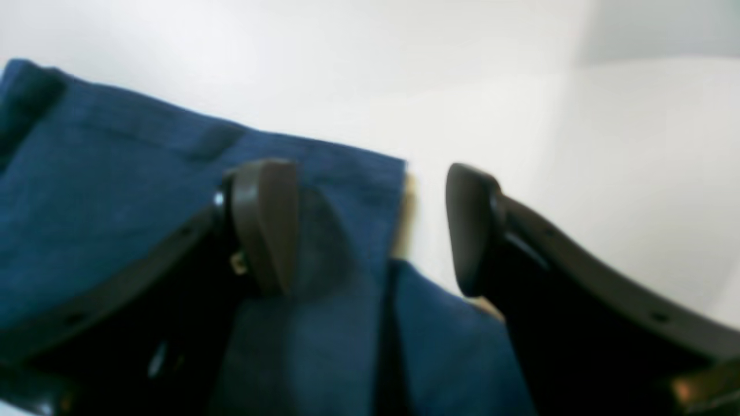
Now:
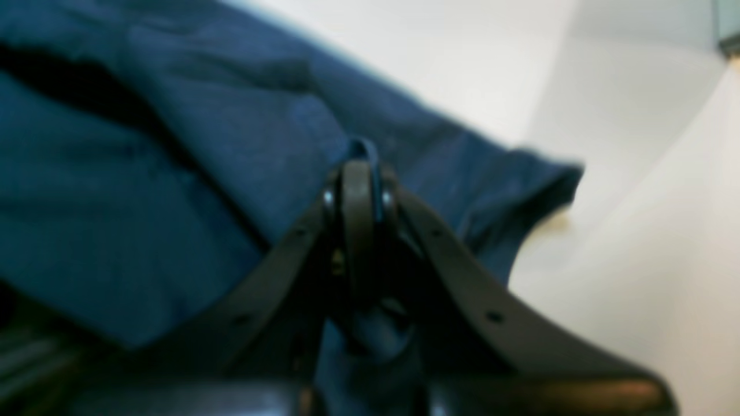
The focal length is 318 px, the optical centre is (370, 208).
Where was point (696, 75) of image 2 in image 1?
out of view
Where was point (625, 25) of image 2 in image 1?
[688, 34]
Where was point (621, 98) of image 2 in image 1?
[683, 169]
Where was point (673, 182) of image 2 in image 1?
out of view
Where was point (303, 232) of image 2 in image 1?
on the gripper
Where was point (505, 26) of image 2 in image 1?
[463, 82]
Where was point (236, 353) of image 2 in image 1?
on the gripper
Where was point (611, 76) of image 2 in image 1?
[665, 133]
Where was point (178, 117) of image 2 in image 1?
out of view
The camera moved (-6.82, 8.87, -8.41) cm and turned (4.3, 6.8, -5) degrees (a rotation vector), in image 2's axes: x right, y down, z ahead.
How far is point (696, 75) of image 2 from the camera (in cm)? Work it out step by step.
In image 1: out of view, so can't triangulate
Estimated depth ≈ 25.6 cm
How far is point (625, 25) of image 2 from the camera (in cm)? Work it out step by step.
In image 1: (688, 34)
Lens distortion: small
Corrected for the turn = (688, 34) rotated by (-4.3, -6.8, 5) degrees = (623, 102)
Shift in y = 102 − 25 = 77 px
Pixels from centre = 102 − 208 = -106 px
Depth = (focal length × move down − pixels from centre × move ahead) / shift = (318 × 8.87 − (-106) × (-8.41)) / 77 = (2820.66 − 891.46) / 77 = 1929.2 / 77 = 25.1 cm
